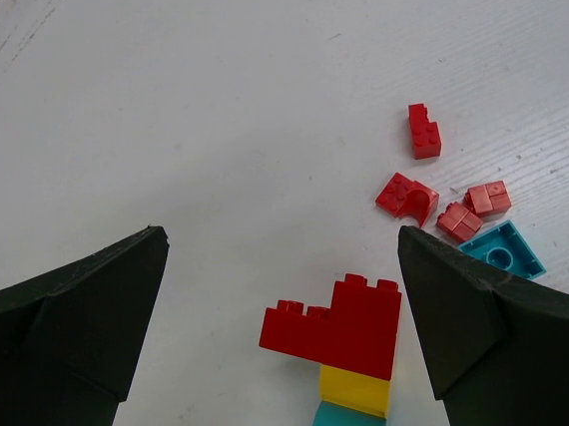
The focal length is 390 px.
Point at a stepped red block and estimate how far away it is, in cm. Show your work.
Position in the image: (349, 336)
Edge pixels: (277, 308), (395, 332)
Apparent span = sqrt((395 - 277)^2 + (332 - 308)^2) = 120 px
Physical span: about 5.7 cm
Depth = focal length * physical span / apparent span = 390 * 5.7 / 120 = 18.5 cm
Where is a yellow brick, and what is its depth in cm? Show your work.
Position in the image: (363, 393)
Edge pixels: (319, 382), (388, 400)
Apparent span = sqrt((388 - 319)^2 + (400 - 382)^2) = 71 px
Physical span: about 3.1 cm
Depth = focal length * physical span / apparent span = 390 * 3.1 / 71 = 17.0 cm
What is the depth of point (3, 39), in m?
0.424
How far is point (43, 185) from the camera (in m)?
0.347
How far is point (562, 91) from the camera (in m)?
0.239
